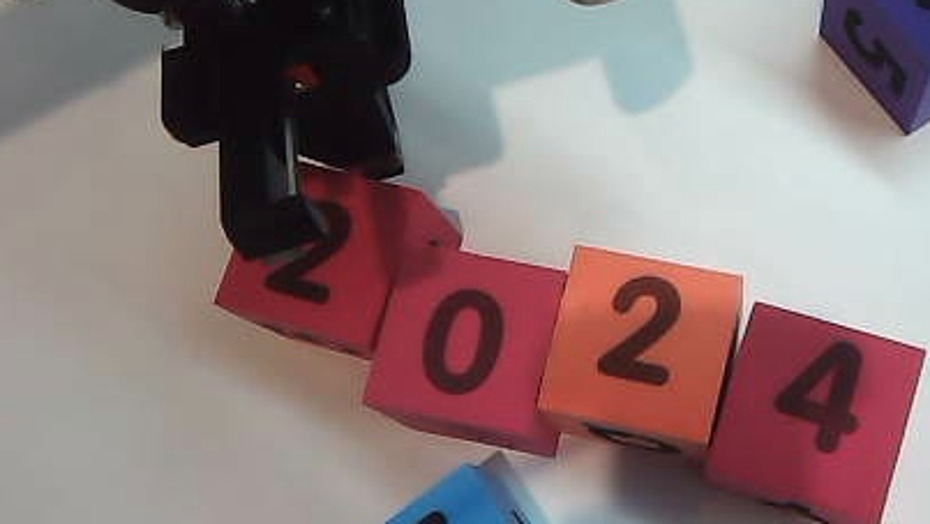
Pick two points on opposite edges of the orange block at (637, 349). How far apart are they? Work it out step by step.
Physical size ≈ 5.0 cm
Endpoints: (555, 332), (725, 369)
Size in the image = √((725 − 555)² + (369 − 332)²) = 174 px
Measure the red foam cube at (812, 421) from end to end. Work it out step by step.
Physical size ≈ 5.2 cm
Endpoints: (789, 504), (840, 326)
Size in the image = √((840 − 789)² + (504 − 326)²) = 185 px
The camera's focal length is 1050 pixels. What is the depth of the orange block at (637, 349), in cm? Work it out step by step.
Depth = focal length × physical size / size in the image = 1050 × 5.0 / 174 = 30.2 cm
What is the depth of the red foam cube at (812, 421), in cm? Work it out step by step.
Depth = focal length × physical size / size in the image = 1050 × 5.2 / 185 = 29.5 cm
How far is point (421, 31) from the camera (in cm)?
39.5
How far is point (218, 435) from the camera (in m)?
0.357
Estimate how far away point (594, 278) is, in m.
0.307
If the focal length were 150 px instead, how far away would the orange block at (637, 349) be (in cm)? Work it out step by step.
Depth = focal length × physical size / size in the image = 150 × 5.0 / 174 = 4.3 cm
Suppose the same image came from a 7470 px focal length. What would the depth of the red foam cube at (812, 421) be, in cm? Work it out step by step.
Depth = focal length × physical size / size in the image = 7470 × 5.2 / 185 = 210.0 cm
